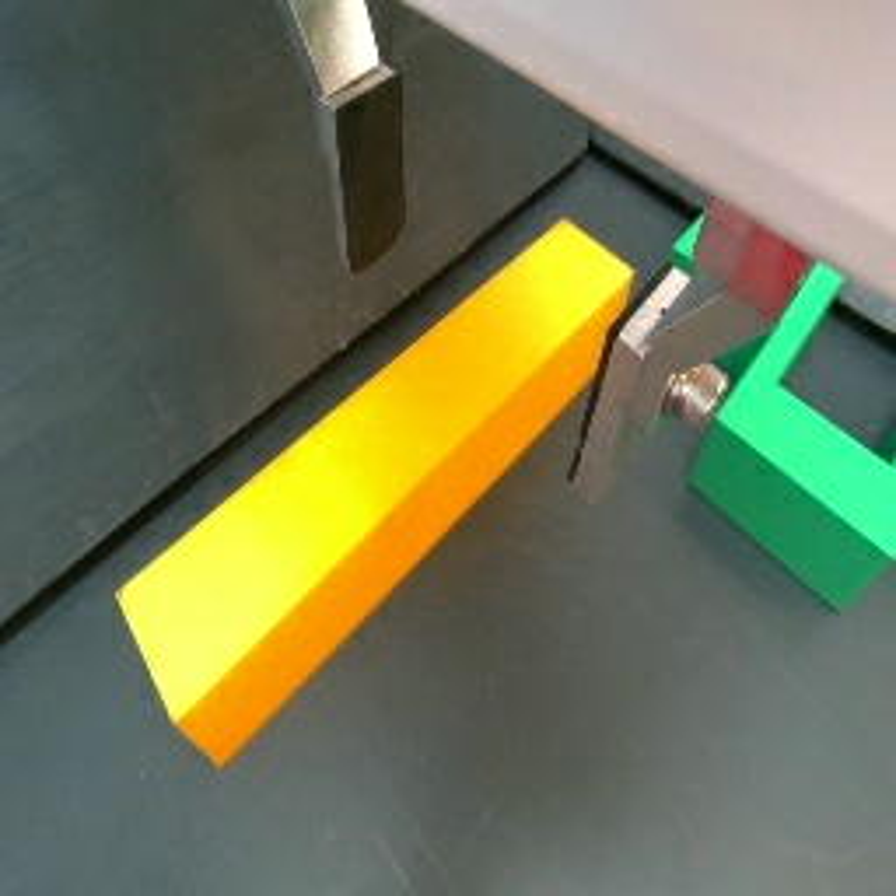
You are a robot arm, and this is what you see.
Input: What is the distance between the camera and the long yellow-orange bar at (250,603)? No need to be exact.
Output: approx. 15 centimetres
